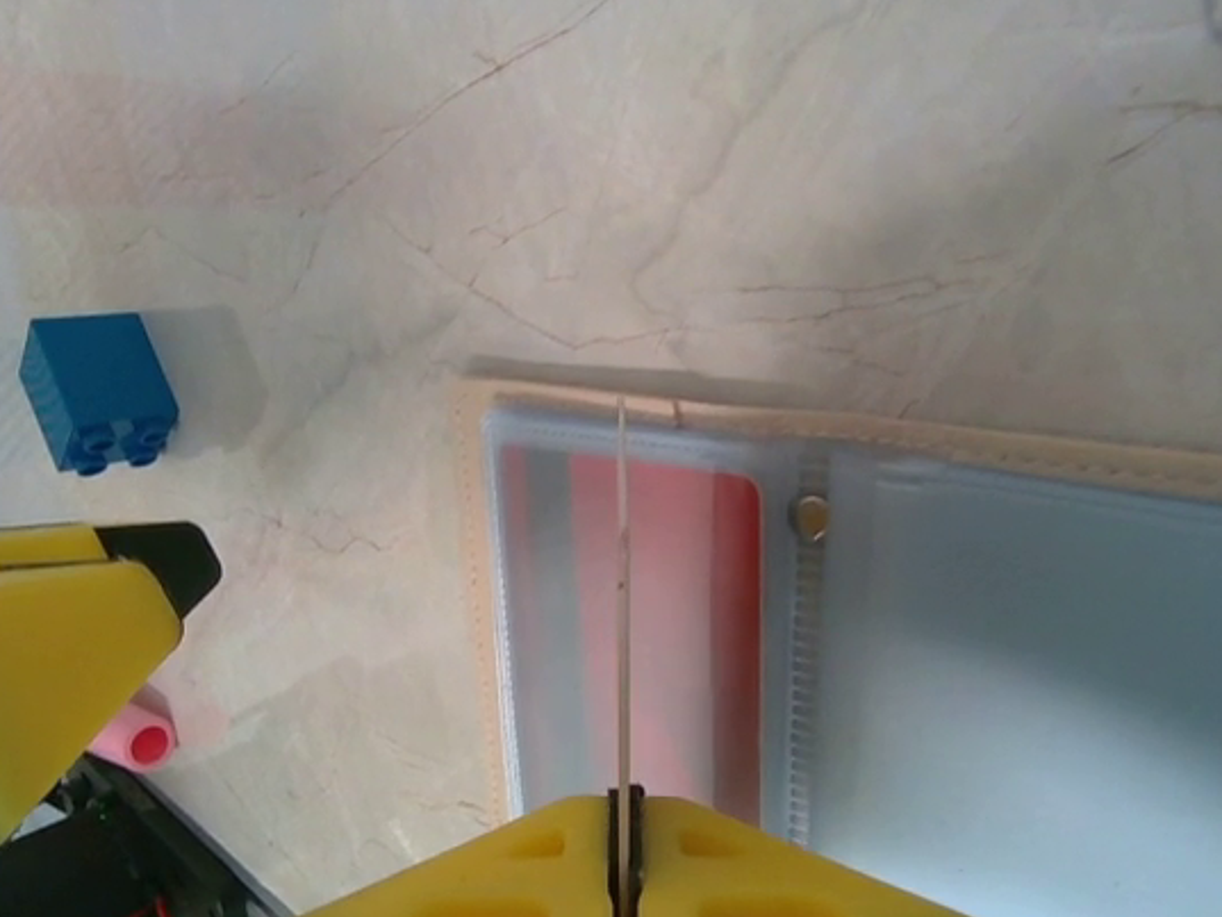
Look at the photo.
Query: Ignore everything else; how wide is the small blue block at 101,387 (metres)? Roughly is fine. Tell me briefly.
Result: Best guess: 0.04 m.
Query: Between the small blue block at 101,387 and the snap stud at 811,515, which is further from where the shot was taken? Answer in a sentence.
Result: That's the small blue block.
